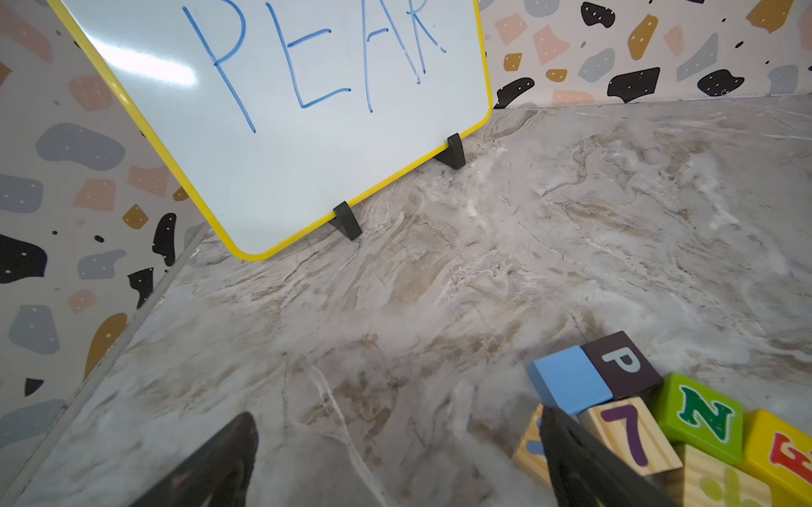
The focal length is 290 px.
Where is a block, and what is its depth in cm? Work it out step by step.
Position in the image: (700, 418)
Endpoints: (689, 444), (714, 390)
Apparent size = √((714 - 689)² + (444 - 390)²) = 60 px
Actual size ≈ 3.0 cm
Distance = focal length × actual size / apparent size = 290 × 3.0 / 60 = 14.5 cm
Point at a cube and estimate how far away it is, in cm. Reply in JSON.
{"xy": [621, 423], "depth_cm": 14.3}
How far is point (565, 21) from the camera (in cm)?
33.7
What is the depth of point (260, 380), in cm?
18.9
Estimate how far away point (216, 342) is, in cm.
20.8
